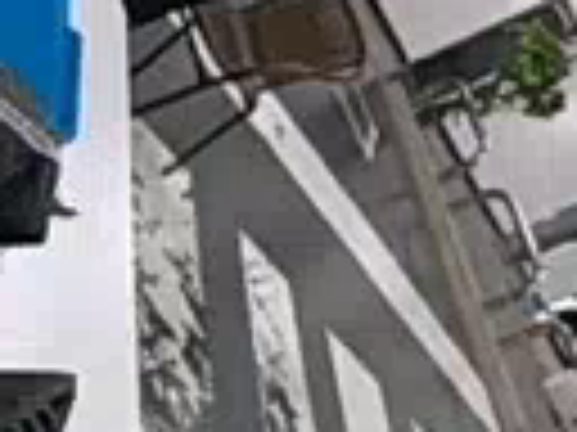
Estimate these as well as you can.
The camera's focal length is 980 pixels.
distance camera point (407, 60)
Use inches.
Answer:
315.7 inches
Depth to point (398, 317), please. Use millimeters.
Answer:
5388 millimeters
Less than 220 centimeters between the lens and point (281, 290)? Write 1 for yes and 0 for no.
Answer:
0
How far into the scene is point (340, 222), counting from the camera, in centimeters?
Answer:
506.0 centimeters
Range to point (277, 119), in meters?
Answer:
4.758 meters
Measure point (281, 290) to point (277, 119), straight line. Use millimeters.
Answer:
1295 millimeters
